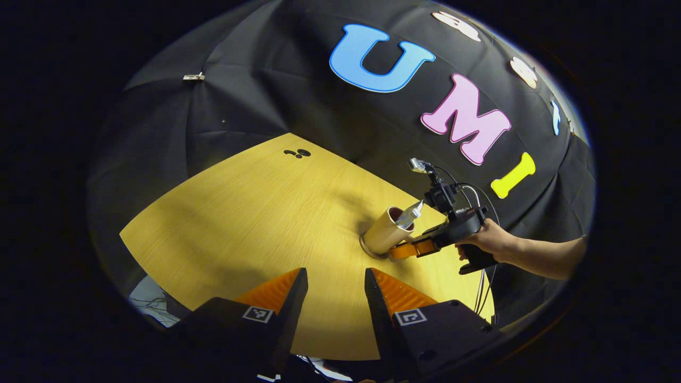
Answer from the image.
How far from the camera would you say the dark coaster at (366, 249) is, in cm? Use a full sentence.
The dark coaster at (366, 249) lies at roughly 35.8 centimetres from the camera.
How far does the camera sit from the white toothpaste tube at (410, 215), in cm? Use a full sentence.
Relative to the camera, the white toothpaste tube at (410, 215) sits at a depth of 29.4 centimetres.
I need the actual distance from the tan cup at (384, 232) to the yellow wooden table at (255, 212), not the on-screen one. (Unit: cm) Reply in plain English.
Straight-line distance, the tan cup at (384, 232) to the yellow wooden table at (255, 212): 26.1 centimetres.
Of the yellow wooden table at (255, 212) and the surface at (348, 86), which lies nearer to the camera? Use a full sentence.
Of the surface at (348, 86) and the yellow wooden table at (255, 212), the one nearer the lens is the yellow wooden table at (255, 212).
